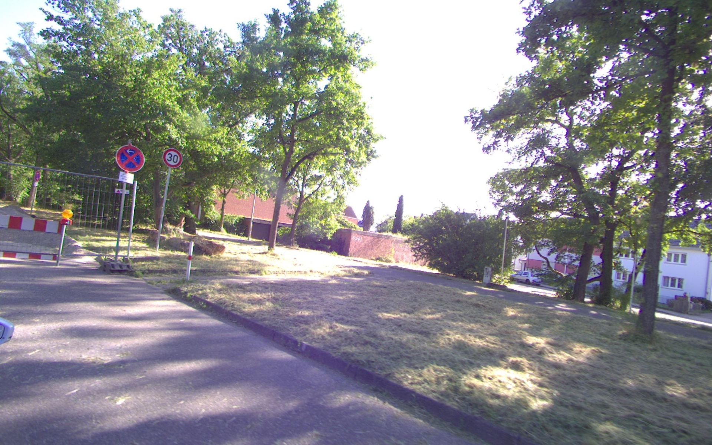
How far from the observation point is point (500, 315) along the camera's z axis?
8.60 meters

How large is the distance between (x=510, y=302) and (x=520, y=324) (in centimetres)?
411

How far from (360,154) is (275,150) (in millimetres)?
3829

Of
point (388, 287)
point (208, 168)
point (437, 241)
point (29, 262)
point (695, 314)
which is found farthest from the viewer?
point (695, 314)

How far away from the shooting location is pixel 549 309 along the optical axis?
11.1 meters

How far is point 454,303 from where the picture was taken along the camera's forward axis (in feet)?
32.1

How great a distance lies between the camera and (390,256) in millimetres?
33246

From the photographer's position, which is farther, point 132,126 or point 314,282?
point 132,126

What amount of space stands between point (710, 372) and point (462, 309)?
14.3 feet

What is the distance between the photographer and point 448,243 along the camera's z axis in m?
18.7

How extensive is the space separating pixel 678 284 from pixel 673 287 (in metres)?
0.46

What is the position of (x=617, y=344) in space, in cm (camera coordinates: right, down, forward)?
(486, 201, 684)

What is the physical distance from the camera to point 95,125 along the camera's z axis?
50.8 ft

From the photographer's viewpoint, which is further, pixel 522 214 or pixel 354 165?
pixel 522 214

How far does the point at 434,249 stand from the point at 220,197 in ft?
80.1

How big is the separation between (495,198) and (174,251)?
2272 cm

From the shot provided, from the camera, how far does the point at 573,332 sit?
751 cm

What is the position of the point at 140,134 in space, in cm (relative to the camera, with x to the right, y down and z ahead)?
(-1009, -440, 1702)

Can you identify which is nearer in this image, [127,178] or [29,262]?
[29,262]

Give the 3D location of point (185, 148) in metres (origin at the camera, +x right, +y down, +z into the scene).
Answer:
(-7.82, -3.67, 16.65)

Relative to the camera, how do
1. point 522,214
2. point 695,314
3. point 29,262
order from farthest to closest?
1. point 695,314
2. point 522,214
3. point 29,262

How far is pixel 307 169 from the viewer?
25915 millimetres

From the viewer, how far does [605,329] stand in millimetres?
8754
